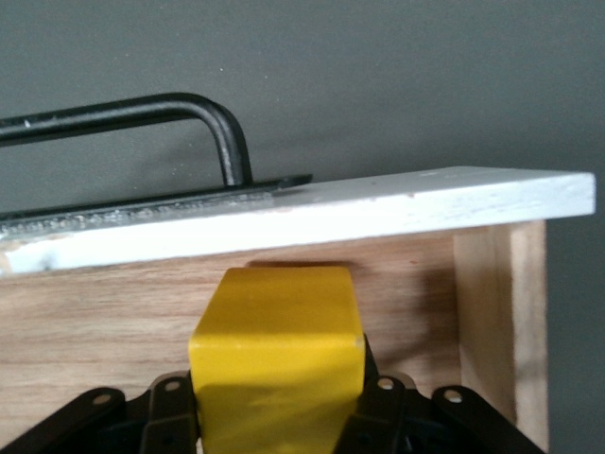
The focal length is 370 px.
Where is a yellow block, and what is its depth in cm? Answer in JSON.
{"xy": [278, 350], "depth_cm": 9.8}
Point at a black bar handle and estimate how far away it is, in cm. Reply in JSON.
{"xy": [164, 108], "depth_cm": 11.0}
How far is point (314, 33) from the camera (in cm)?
22.9
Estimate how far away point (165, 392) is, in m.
0.113
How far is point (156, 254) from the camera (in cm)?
8.2
